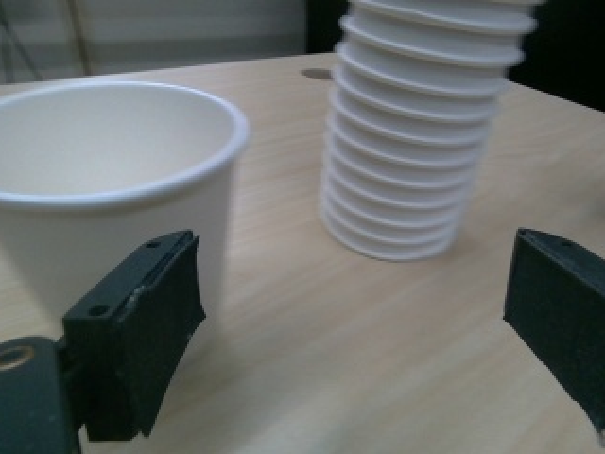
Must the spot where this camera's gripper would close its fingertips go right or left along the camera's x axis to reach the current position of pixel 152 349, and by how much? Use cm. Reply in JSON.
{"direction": "left", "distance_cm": 4.0}

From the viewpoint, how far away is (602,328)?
0.222 ft

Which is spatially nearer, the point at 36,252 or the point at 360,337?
the point at 36,252

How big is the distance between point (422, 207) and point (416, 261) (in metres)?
0.039

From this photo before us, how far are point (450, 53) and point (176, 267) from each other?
147mm

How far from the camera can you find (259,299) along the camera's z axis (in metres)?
0.205

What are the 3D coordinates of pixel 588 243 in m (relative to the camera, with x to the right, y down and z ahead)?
(0.190, 0.011, 0.265)

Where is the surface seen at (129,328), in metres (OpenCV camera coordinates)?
(-0.028, 0.016, 0.067)

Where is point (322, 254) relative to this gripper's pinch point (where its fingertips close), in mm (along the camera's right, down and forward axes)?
(-1, 8, 124)

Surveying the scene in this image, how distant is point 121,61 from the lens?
1.472 m

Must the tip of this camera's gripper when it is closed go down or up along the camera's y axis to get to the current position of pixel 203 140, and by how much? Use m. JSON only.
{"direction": "up", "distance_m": 0.042}

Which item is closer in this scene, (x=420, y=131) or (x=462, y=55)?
(x=462, y=55)

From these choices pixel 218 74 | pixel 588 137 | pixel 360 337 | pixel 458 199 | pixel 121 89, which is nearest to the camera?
pixel 121 89

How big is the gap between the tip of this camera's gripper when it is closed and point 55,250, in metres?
0.081

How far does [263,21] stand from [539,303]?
186.7 cm

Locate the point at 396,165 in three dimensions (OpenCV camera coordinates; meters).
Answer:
(0.047, -0.031, 0.203)

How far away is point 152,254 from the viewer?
8.5 cm

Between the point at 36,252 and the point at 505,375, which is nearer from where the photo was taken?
the point at 36,252

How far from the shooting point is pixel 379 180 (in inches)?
8.22

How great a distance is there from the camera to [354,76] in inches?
7.73

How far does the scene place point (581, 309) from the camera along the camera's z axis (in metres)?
0.072

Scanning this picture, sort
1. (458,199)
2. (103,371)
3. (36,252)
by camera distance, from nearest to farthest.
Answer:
(103,371) < (36,252) < (458,199)

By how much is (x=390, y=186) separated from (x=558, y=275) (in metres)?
0.135

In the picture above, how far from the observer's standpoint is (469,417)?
6.36 inches

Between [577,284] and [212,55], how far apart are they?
1.786 metres

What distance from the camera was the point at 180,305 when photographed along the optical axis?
0.285ft

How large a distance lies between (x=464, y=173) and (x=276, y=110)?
9.70 inches
